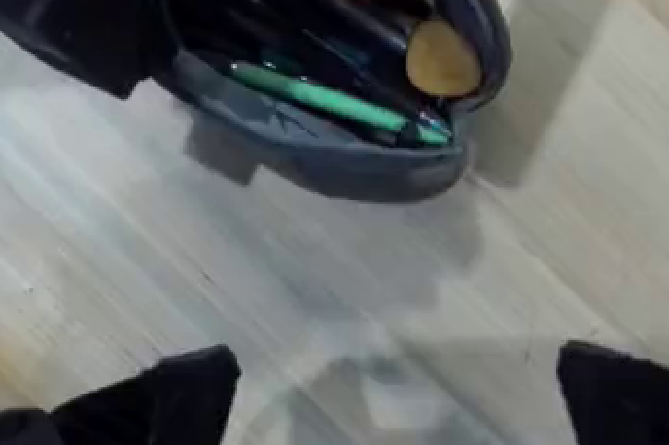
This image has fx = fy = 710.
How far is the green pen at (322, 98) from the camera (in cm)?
35.8
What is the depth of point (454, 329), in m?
0.393
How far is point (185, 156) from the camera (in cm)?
39.3
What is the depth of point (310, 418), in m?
0.396
